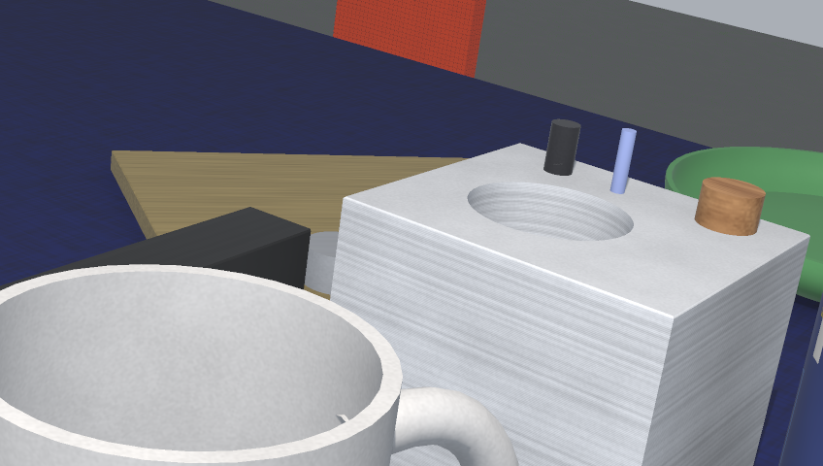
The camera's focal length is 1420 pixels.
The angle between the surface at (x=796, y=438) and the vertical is 0°.
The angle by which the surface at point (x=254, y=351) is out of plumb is 0°.
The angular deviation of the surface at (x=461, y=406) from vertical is 51°.
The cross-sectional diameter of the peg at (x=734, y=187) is 17 mm.
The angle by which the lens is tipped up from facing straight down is 70°.
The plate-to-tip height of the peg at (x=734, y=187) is 11 mm.
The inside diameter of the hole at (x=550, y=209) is 45 mm.
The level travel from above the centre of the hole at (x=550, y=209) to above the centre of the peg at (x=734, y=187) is 50 mm.
